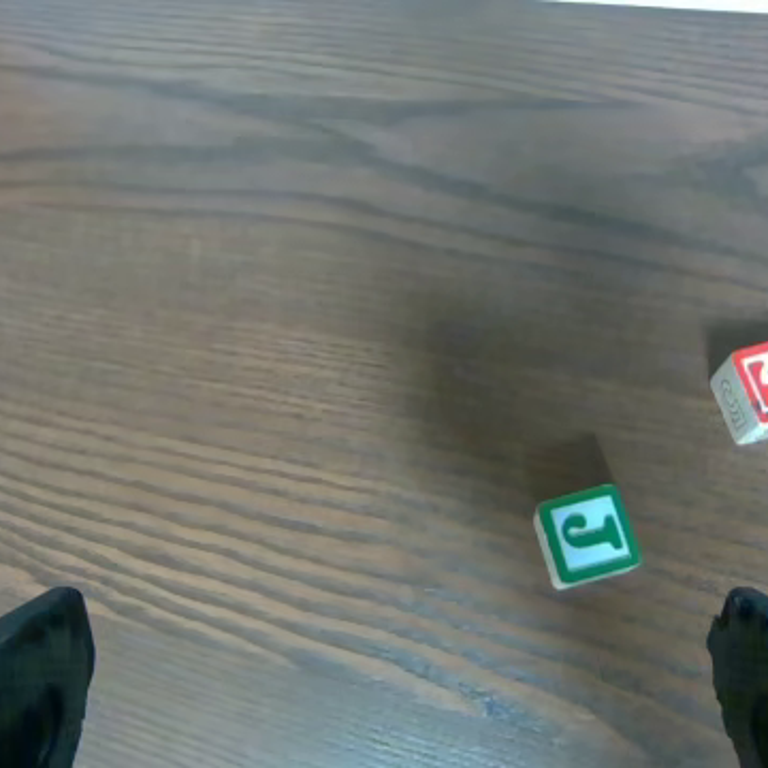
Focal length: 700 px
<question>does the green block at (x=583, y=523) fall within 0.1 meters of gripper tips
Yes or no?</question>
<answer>No.</answer>
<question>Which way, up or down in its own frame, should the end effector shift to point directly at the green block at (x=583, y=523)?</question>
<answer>Down.</answer>
